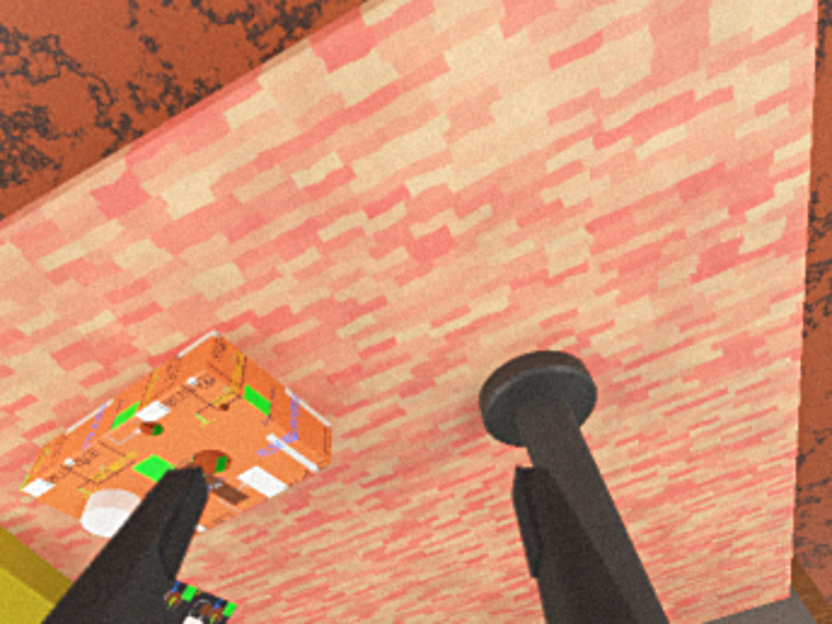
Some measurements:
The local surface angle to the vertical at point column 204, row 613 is 48 deg.
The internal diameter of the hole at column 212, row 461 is 3 cm.
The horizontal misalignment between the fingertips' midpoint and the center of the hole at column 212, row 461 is 21 cm.
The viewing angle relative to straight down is 37 deg.
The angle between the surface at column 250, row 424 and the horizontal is 1 deg.
